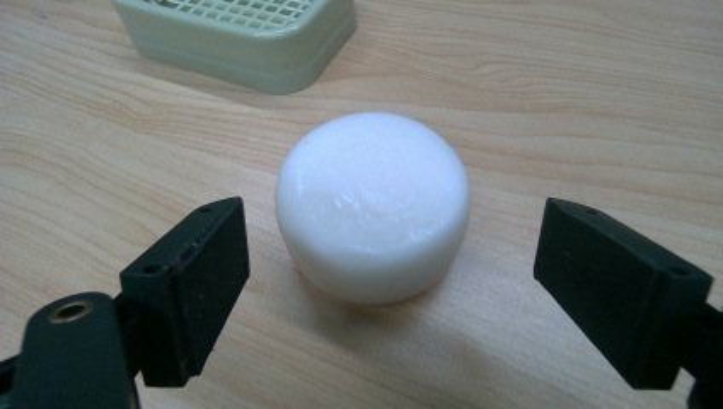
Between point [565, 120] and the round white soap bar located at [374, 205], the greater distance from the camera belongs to point [565, 120].
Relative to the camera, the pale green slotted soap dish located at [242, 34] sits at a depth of 17.3cm.
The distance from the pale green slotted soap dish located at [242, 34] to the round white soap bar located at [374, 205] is 11.7cm.
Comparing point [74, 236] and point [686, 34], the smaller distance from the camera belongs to point [74, 236].
